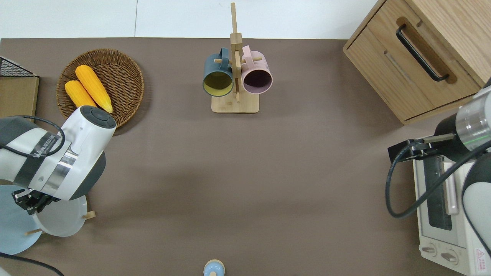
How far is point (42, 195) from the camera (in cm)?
59.9
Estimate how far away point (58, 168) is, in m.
0.434
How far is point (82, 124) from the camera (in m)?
0.481
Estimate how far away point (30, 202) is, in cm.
61.6
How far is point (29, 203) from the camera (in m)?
0.612
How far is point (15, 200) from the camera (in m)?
0.565
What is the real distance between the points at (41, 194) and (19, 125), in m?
0.254
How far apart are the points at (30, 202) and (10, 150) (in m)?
0.291
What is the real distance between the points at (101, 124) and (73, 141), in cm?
5.4
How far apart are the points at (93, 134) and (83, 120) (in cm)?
2.9
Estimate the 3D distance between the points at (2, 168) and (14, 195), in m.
0.225
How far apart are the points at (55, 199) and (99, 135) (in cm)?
30.1
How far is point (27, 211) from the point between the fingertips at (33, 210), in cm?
2.3
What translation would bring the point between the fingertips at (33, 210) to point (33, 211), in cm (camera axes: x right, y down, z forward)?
1.6, -0.3, -1.9
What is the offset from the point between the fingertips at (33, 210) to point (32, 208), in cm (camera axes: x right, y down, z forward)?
1.8, -1.3, -2.6
